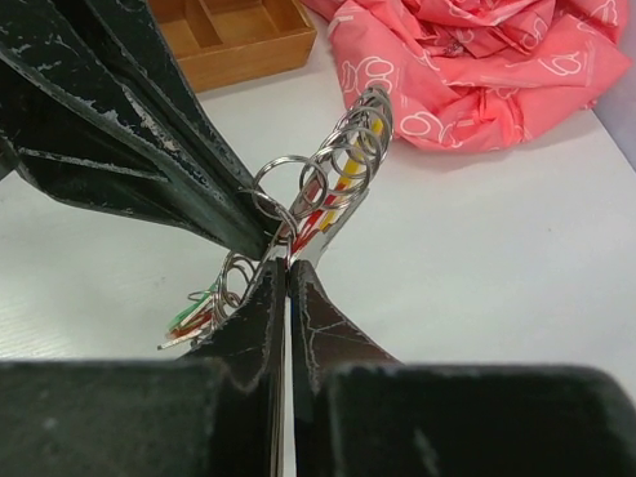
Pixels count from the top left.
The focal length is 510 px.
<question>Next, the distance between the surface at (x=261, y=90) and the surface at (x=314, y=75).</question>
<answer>approximately 0.058 meters</answer>
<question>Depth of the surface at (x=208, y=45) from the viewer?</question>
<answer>approximately 0.430 meters</answer>
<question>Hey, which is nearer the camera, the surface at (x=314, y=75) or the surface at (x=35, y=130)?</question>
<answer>the surface at (x=35, y=130)</answer>
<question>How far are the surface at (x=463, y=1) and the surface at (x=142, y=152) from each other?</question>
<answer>approximately 0.403 meters</answer>
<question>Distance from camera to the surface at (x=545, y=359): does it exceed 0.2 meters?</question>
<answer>yes</answer>
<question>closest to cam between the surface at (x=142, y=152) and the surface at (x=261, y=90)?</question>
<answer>the surface at (x=142, y=152)</answer>
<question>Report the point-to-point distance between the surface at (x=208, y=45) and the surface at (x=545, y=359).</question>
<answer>approximately 0.390 meters</answer>
